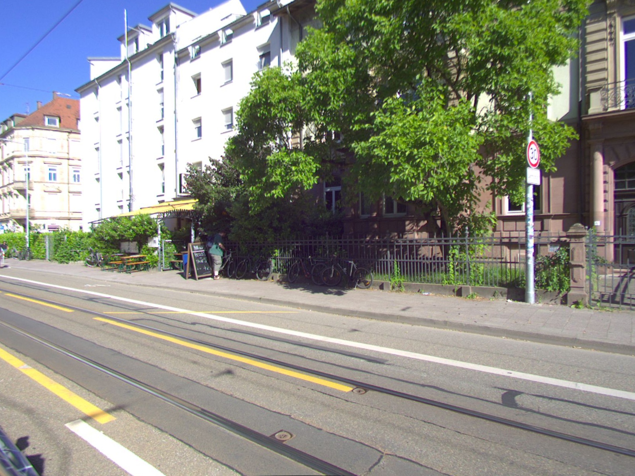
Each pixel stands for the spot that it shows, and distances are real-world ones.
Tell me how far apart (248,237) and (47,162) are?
4917cm

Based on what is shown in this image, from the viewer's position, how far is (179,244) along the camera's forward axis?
1920 centimetres

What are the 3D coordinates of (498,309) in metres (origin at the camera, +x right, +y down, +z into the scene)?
(3.76, 1.44, 8.34)

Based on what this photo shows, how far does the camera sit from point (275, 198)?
43.5 feet

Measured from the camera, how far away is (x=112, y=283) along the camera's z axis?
15.7 meters

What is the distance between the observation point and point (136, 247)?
64.0ft

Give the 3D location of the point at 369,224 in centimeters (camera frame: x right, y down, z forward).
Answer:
(209, -54, 1607)

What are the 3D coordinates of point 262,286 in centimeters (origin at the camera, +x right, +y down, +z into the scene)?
(-179, 152, 1289)

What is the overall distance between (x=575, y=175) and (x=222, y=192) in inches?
526

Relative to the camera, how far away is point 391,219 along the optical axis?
1567 cm

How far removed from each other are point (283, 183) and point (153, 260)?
1036 centimetres

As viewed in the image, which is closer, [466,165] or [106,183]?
[466,165]

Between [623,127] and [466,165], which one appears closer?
[466,165]

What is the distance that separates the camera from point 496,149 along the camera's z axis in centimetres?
1135

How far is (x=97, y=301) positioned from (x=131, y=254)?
11.3 meters

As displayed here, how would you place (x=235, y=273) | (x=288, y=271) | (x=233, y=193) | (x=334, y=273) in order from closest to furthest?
(x=334, y=273)
(x=288, y=271)
(x=235, y=273)
(x=233, y=193)

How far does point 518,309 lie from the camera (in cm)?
828

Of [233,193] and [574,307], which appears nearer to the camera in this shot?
[574,307]

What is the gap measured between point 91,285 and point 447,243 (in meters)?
12.5

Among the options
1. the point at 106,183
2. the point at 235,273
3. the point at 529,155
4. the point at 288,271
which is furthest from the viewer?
the point at 106,183

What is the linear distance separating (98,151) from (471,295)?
119 ft

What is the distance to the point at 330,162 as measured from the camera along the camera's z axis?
40.7ft

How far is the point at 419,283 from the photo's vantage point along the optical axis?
11055 millimetres
